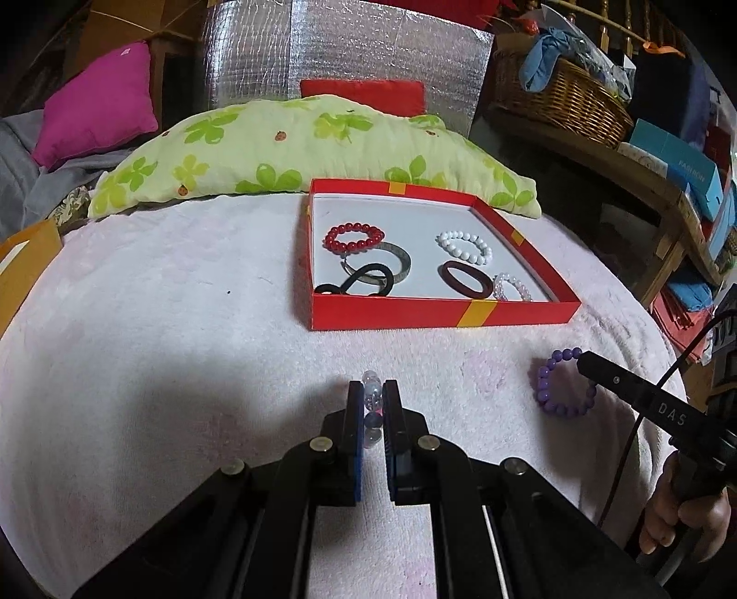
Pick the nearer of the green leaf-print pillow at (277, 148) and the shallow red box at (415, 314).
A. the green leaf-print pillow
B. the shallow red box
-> B. the shallow red box
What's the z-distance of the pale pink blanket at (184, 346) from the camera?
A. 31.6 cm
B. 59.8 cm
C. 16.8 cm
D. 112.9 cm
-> C. 16.8 cm
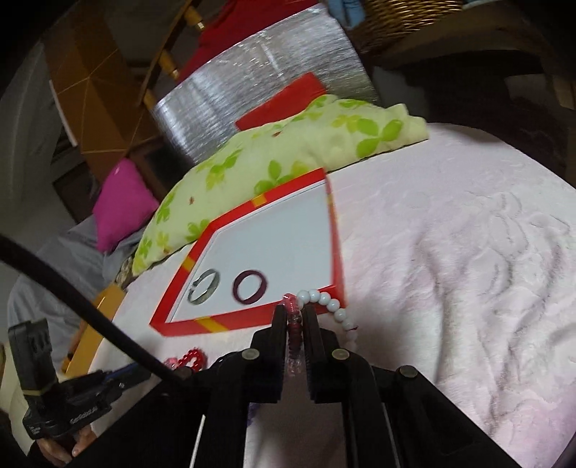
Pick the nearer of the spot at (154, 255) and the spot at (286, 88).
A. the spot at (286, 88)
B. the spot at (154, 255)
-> B. the spot at (154, 255)
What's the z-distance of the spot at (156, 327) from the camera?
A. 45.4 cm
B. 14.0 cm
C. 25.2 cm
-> C. 25.2 cm
